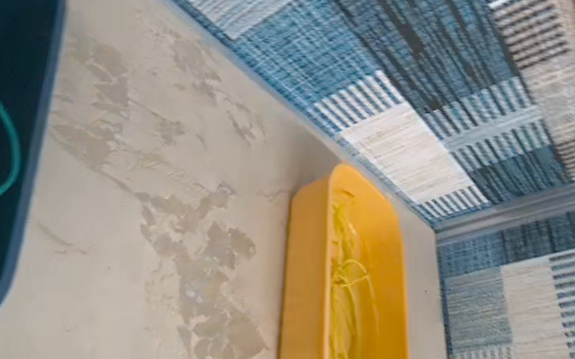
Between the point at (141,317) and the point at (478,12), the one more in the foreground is the point at (141,317).
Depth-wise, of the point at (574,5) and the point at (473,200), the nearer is the point at (574,5).
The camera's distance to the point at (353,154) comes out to 75.7 centimetres.
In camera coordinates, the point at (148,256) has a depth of 39.5 centimetres.
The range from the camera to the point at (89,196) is 37.2 centimetres.
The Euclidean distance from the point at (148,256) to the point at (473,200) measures 64.1 centimetres.
